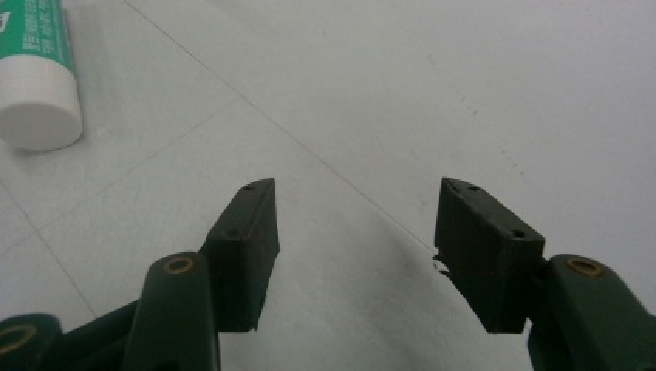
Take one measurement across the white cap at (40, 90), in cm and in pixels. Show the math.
True size ≈ 3.4 cm
Edge pixels: (40, 149), (41, 57)
Size in pixels = √((41 − 40)² + (149 − 57)²) = 92 px
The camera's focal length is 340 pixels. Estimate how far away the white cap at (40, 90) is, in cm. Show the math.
Depth = focal length × true size / size in pixels = 340 × 3.4 / 92 = 12.6 cm
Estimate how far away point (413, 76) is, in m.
0.168
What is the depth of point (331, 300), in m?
0.113
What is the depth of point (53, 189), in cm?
12.6
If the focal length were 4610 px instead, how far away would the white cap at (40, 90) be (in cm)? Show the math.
Depth = focal length × true size / size in pixels = 4610 × 3.4 / 92 = 170.4 cm
